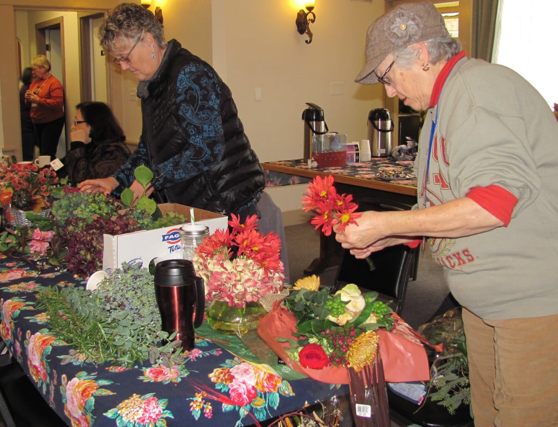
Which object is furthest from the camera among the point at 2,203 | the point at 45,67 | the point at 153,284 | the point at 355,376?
the point at 45,67

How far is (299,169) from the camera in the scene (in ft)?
12.9

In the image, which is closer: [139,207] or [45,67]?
[139,207]

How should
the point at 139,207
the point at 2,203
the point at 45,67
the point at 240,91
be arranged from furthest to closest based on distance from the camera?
the point at 45,67 > the point at 240,91 > the point at 2,203 > the point at 139,207

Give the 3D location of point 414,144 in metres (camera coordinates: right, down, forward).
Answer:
(1.09, -0.55, 4.38)

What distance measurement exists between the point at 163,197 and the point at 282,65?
3914mm

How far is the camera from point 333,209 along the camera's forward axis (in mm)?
1224

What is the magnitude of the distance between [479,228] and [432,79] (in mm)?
409

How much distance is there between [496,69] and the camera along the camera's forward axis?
1218 millimetres

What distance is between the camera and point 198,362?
3.87 ft

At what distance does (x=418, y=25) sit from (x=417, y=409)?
1.20m

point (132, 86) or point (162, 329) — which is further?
point (132, 86)

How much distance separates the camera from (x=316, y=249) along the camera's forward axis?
534cm

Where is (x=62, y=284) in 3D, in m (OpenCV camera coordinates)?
(-0.66, 0.22, 1.68)

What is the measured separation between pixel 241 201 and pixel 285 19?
4.17 m

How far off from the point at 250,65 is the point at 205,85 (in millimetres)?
3797

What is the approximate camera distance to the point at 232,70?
562cm

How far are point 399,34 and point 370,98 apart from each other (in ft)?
18.5

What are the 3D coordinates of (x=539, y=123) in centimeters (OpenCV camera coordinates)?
(58, -20, 122)

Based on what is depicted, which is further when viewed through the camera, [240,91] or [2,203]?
[240,91]

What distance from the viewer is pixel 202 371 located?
3.75 ft

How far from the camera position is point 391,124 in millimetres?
4496

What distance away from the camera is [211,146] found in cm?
210
